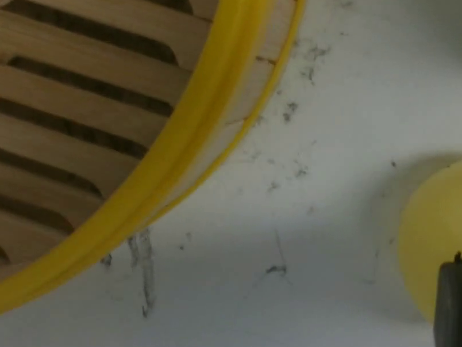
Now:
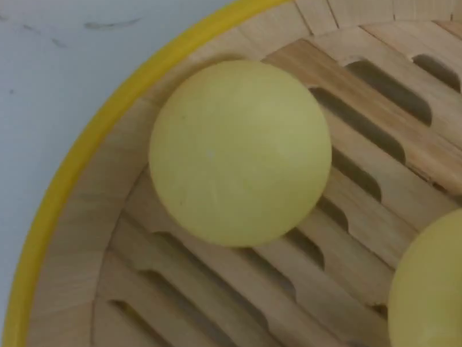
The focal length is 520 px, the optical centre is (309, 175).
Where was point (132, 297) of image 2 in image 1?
out of view
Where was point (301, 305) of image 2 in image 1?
out of view
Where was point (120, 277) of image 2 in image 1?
out of view
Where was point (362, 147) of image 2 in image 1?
out of view
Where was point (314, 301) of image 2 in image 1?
out of view
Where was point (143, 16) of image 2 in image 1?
out of view
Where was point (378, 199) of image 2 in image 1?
out of view
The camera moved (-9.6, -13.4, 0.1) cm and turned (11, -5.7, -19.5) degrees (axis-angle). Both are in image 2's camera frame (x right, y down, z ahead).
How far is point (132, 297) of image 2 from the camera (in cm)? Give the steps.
In image 1: out of view, so can't triangulate
Depth ≈ 18.0 cm
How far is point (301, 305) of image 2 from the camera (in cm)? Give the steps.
In image 1: out of view, so can't triangulate
Depth ≈ 16.9 cm
